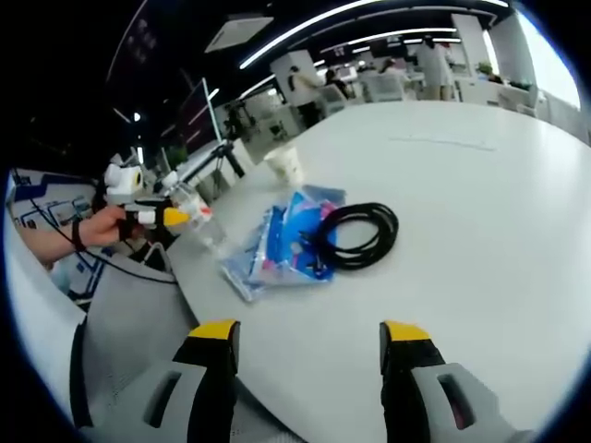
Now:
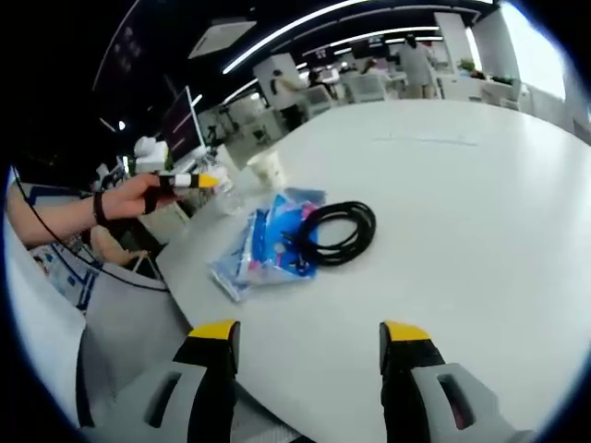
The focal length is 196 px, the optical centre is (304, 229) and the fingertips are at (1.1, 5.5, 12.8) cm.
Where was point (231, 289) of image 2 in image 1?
[242, 288]
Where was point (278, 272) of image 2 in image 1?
[294, 274]
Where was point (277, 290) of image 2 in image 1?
[292, 292]
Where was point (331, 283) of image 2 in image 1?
[349, 288]
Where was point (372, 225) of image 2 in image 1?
[394, 229]
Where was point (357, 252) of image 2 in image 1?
[378, 257]
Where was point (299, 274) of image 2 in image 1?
[316, 277]
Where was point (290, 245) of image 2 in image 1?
[307, 245]
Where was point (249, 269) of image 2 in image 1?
[263, 268]
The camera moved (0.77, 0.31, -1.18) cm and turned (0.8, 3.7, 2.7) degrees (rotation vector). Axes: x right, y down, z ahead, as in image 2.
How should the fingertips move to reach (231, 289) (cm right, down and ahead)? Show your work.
Match in image 1: (242, 288)
Lens distortion: small
Corrected for the turn = (242, 288) rotated by (-0.8, -3.7, -2.7) degrees = (230, 296)
Parallax in y = 296 - 289 = 7 px, too small to triangulate
Depth by eye ≈ 24.1 cm
Right of the camera ≈ -9.7 cm
Down from the camera ≈ 8.0 cm
From the fingertips = (right, down, depth) - fingertips = (-9.7, 8.0, 24.1) - (1.1, 5.5, 12.8) = (-10.8, 2.5, 11.3) cm
If I closed now, would that point be between the fingertips? no
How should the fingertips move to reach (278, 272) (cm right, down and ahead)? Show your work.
Match in image 1: (294, 274)
Lens distortion: small
Corrected for the turn = (294, 274) rotated by (-0.8, -3.7, -2.7) degrees = (283, 278)
Parallax in y = 278 - 272 = 6 px, too small to triangulate
Depth by eye ≈ 21.6 cm
Right of the camera ≈ -2.9 cm
Down from the camera ≈ 4.9 cm
From the fingertips = (right, down, depth) - fingertips = (-2.9, 4.9, 21.6) - (1.1, 5.5, 12.8) = (-4.0, -0.6, 8.8) cm
If I closed now, would that point be between the fingertips? no
